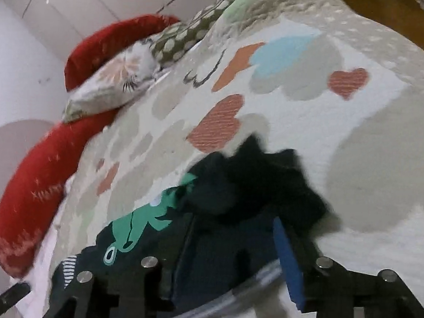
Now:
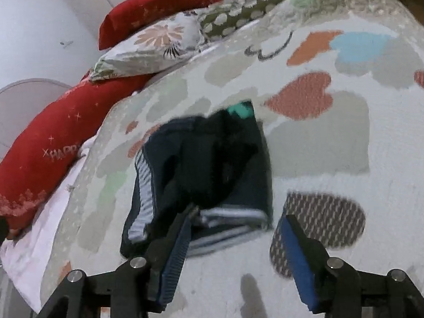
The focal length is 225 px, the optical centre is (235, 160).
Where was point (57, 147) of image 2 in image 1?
[43, 188]
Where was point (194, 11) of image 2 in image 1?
[150, 38]
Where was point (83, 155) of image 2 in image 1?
[67, 193]
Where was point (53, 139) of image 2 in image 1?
[38, 181]
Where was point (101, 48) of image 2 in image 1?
[68, 89]
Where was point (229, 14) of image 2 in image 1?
[176, 38]
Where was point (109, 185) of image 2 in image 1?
[83, 222]
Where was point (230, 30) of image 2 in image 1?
[180, 54]
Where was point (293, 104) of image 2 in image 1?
[208, 135]
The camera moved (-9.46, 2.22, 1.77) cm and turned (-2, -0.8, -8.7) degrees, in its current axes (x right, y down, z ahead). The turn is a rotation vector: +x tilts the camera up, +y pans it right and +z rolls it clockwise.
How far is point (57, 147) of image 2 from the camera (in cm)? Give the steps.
Match in image 1: (43, 188)
Lens distortion: too large to triangulate
Estimated depth ≈ 59.6 cm
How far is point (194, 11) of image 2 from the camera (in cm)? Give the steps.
Match in image 1: (150, 38)
Lens distortion: too large to triangulate
Estimated depth ≈ 77.2 cm
